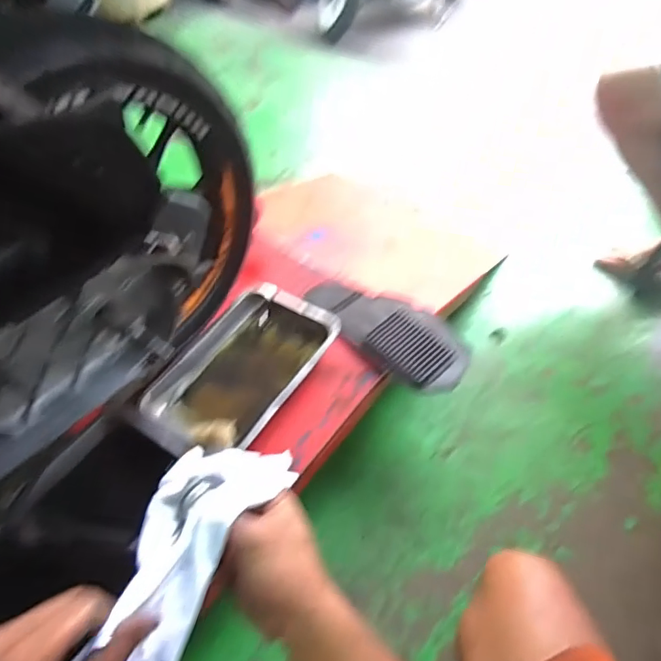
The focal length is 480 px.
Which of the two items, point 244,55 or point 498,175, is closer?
point 498,175

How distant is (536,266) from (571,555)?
0.672 meters

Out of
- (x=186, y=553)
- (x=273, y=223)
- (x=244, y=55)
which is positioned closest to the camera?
(x=186, y=553)

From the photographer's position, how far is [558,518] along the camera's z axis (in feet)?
2.576

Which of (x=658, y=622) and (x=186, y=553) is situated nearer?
(x=186, y=553)

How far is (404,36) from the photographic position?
2.220 meters

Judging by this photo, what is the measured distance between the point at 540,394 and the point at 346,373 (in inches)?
16.32

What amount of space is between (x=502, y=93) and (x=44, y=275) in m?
2.072

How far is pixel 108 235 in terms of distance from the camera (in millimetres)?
516

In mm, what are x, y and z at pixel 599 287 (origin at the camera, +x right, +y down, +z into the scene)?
(648, -102, 1077)

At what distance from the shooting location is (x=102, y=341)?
0.649 metres

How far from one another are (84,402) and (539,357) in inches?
32.67

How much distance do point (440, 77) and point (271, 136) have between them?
93.3 centimetres

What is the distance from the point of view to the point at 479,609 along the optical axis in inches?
20.43

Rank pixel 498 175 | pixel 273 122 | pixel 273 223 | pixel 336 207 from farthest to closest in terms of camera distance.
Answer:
pixel 273 122 → pixel 498 175 → pixel 336 207 → pixel 273 223

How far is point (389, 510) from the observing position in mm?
845

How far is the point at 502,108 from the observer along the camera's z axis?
6.361ft

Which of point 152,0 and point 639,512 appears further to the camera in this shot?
point 152,0

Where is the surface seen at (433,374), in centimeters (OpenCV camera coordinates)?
(18.4, 7.7, 81.6)

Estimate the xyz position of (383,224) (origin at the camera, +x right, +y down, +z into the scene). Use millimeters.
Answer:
(142, -265, 1195)

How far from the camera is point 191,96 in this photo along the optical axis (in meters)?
0.643

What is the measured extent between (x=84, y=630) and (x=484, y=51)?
2530 mm

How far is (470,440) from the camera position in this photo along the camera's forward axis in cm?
89.7
